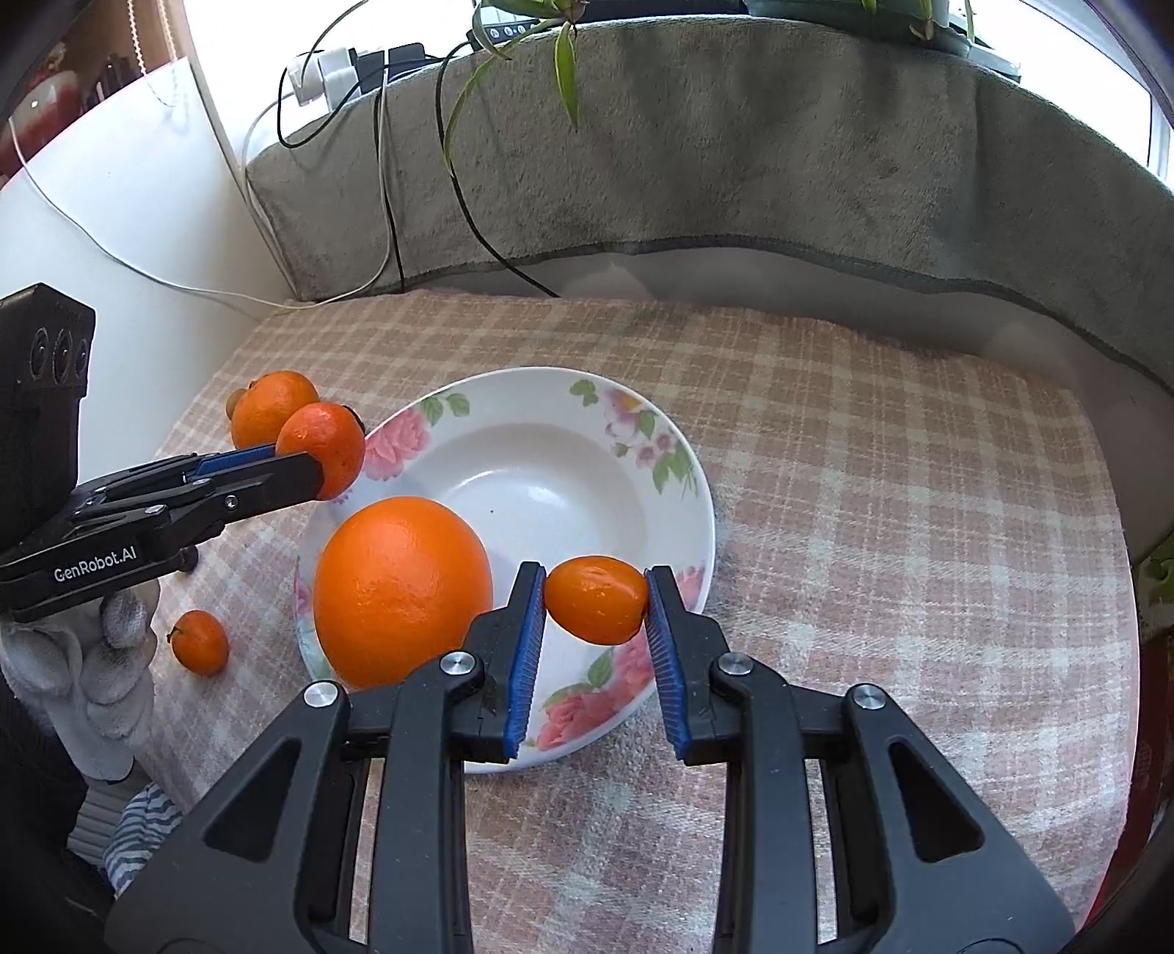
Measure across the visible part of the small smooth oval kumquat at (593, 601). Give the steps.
Real size ≈ 2.3 cm
Edge pixels: (586, 642), (603, 556)
Apparent size = sqrt((603 - 586)^2 + (642 - 556)^2) = 88 px
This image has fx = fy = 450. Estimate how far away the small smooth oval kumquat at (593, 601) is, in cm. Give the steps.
Distance = focal length * real size / apparent size = 450 * 2.3 / 88 = 11.8 cm
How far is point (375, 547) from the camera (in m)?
0.130
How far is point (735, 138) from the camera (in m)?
0.204
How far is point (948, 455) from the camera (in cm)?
18.2
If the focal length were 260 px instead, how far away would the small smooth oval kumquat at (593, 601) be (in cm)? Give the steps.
Distance = focal length * real size / apparent size = 260 * 2.3 / 88 = 6.8 cm
